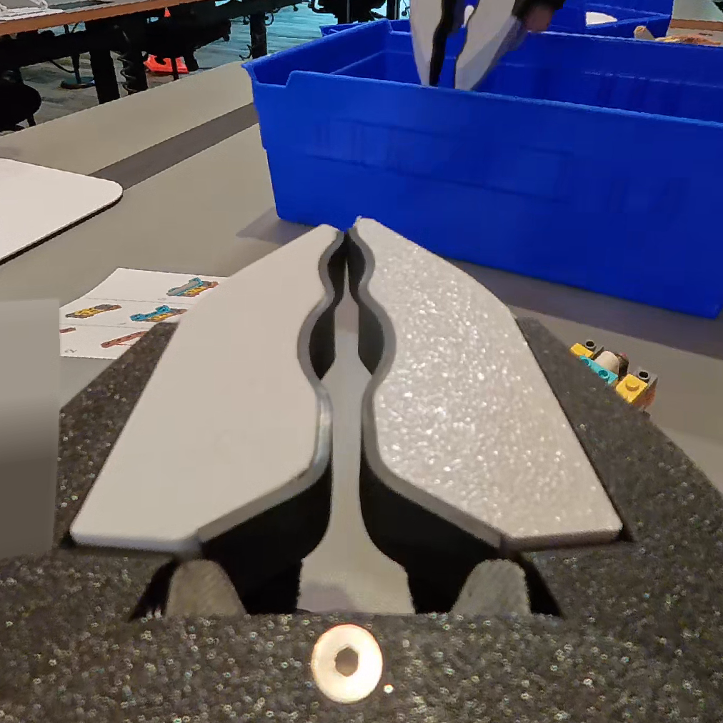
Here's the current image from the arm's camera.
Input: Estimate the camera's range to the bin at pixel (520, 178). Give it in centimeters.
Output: Approx. 28.7 cm
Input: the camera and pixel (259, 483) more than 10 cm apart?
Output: No
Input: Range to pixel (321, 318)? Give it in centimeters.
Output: Approx. 9.7 cm
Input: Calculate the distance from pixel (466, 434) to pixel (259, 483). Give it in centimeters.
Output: Approx. 2.7 cm
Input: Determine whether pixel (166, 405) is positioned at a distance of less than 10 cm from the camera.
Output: Yes
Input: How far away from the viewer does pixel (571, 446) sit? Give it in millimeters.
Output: Approx. 77 mm
